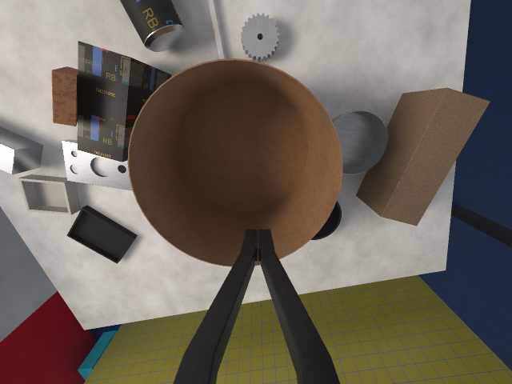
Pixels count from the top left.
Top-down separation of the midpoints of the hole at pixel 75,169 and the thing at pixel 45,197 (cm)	7 centimetres
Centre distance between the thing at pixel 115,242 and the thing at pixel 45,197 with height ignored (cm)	10 centimetres
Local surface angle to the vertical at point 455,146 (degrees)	90°
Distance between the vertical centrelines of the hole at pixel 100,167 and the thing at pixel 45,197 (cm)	11 centimetres
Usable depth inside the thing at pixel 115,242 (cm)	1 centimetre
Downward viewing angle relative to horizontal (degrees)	70°
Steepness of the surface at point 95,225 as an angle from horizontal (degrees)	0°
